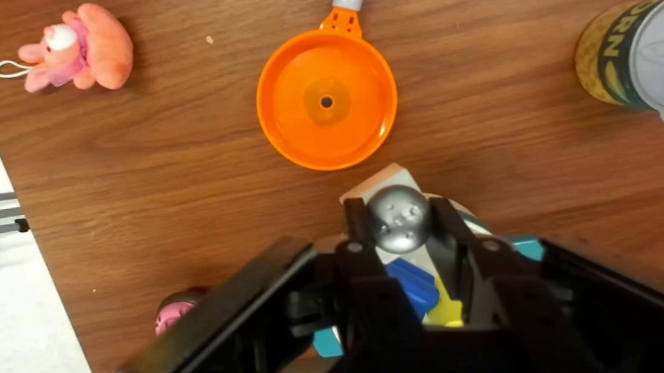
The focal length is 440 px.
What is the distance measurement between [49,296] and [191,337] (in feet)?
4.626

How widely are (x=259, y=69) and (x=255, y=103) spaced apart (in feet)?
0.078

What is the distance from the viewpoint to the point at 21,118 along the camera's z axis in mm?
327

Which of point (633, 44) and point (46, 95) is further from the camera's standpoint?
point (46, 95)

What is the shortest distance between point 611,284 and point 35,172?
14.85 inches

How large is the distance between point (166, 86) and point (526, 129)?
255 millimetres

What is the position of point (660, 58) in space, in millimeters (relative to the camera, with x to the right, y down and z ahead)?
(175, -69, 239)

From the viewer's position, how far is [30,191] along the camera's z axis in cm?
34.3

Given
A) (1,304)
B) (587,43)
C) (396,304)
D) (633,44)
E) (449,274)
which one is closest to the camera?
(396,304)

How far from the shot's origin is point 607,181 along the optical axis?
0.315m

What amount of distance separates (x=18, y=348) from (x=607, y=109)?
5.198 ft

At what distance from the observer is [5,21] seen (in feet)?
1.006

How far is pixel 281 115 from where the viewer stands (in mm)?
303

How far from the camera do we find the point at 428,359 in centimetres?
7.8

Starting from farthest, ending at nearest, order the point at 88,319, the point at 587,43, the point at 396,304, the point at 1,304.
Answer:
the point at 1,304 > the point at 88,319 > the point at 587,43 > the point at 396,304

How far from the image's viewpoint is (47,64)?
0.291 meters

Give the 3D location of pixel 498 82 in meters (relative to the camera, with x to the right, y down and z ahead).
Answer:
(0.112, -0.070, 0.300)

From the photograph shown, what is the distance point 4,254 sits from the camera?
3.969 feet

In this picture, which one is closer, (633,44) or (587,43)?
(633,44)

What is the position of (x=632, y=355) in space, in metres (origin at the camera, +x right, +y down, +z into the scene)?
(0.068, 0.039, 0.103)

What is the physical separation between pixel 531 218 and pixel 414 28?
160 millimetres

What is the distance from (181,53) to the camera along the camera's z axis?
0.306 meters

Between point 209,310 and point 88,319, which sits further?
point 88,319
